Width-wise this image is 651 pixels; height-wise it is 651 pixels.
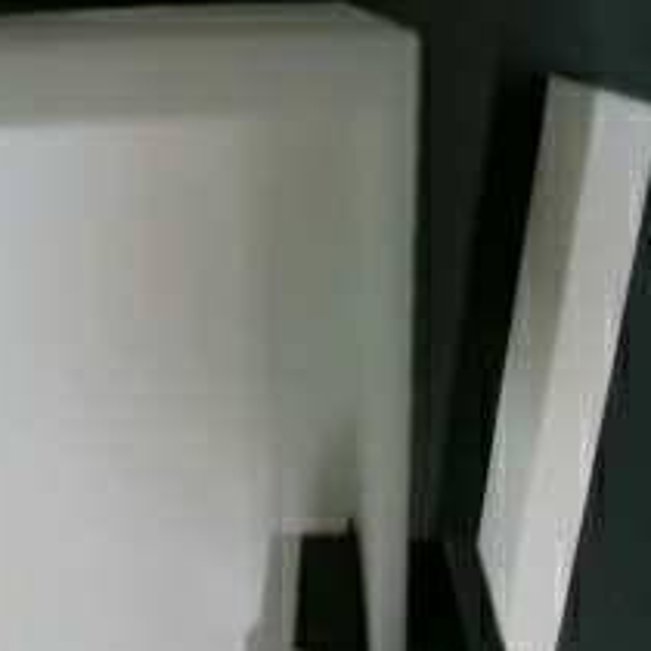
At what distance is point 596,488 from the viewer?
198 mm

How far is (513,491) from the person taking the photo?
0.175m

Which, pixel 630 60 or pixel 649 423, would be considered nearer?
pixel 630 60

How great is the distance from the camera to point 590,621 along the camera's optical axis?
0.693ft

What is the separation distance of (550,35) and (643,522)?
0.123 metres

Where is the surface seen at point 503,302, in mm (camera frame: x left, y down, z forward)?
(-66, -5, 180)

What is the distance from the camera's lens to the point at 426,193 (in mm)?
171

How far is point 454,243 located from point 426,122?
27 millimetres

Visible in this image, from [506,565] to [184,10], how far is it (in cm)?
15.3

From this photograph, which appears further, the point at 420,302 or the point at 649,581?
the point at 649,581

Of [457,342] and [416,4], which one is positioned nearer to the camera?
[416,4]

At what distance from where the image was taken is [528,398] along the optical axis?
0.551ft

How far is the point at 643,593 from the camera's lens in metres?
0.210

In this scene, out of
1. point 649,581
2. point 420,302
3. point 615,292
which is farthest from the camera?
point 649,581

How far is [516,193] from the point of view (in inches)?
6.79

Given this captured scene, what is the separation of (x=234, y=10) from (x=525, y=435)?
0.126 metres

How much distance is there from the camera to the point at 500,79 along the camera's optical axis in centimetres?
16.4

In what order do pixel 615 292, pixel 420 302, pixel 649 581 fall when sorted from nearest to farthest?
pixel 615 292, pixel 420 302, pixel 649 581

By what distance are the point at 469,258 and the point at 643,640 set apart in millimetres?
133

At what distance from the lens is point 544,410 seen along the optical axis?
0.158 metres

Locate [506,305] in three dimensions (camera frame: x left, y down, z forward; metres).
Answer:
(-0.067, -0.004, 0.181)

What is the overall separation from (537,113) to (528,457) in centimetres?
6.7

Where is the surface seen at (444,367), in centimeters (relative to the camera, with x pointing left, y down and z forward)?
(-4.5, 0.9, 18.5)
